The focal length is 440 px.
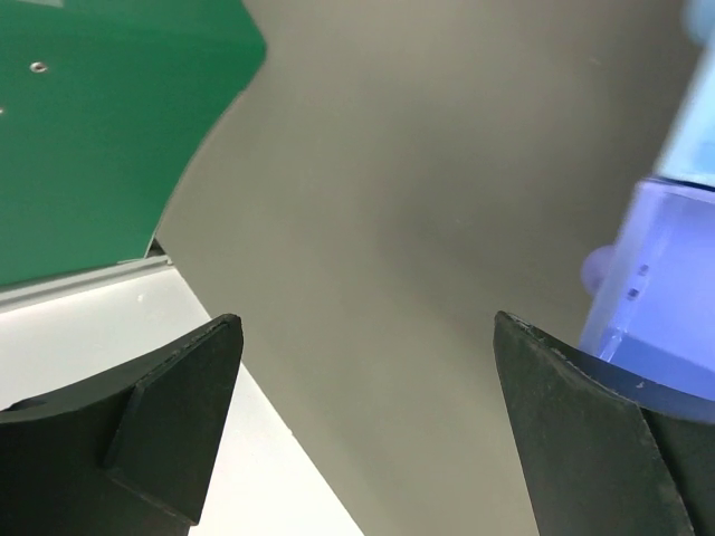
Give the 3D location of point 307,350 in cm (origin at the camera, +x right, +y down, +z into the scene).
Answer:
(-4.0, 5.9, 31.5)

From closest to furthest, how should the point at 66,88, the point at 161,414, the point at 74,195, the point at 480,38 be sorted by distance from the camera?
the point at 161,414, the point at 480,38, the point at 66,88, the point at 74,195

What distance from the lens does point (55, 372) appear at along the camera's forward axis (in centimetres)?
37.3

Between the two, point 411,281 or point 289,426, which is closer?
point 411,281

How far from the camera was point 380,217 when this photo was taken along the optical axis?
0.241m

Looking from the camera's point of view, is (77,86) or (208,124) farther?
(208,124)

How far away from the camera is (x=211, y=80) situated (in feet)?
0.872

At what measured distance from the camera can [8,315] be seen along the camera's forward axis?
385 millimetres

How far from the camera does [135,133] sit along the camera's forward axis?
280 mm

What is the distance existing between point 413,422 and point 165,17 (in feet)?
0.868

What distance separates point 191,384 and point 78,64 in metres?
0.190

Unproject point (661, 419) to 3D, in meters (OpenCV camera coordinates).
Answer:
(0.044, 0.022, 0.064)

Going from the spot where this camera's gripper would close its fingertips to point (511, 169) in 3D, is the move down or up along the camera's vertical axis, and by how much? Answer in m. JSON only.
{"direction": "up", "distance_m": 0.062}

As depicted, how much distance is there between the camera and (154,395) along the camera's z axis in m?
0.090

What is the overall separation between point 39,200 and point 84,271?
14.3 centimetres

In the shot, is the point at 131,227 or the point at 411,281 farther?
the point at 131,227

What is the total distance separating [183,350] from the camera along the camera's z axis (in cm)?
10.9

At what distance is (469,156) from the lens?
0.199 metres

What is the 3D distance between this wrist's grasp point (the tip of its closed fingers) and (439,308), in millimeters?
91

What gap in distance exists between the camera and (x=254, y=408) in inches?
16.84

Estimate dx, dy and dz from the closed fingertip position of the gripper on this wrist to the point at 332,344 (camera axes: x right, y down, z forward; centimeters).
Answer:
(-2.2, 3.2, 14.6)

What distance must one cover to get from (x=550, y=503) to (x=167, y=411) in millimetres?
92

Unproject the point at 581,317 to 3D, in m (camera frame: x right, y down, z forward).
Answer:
(0.093, 0.021, 0.185)

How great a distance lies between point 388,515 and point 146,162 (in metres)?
0.307

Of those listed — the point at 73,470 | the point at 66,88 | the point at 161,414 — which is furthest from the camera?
the point at 66,88

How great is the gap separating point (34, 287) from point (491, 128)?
0.415 metres

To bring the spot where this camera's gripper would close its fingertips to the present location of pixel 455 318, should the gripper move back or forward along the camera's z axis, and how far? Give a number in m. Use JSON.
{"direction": "forward", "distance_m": 0.077}
